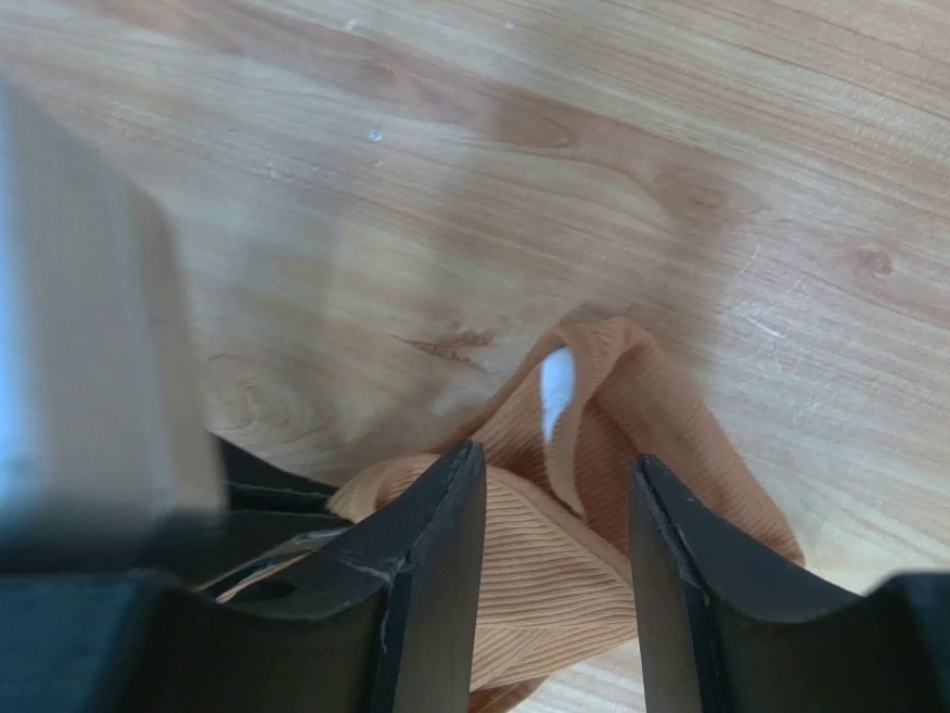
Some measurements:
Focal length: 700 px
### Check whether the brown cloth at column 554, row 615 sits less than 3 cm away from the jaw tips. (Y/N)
N.

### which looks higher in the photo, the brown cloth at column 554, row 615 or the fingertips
The fingertips.

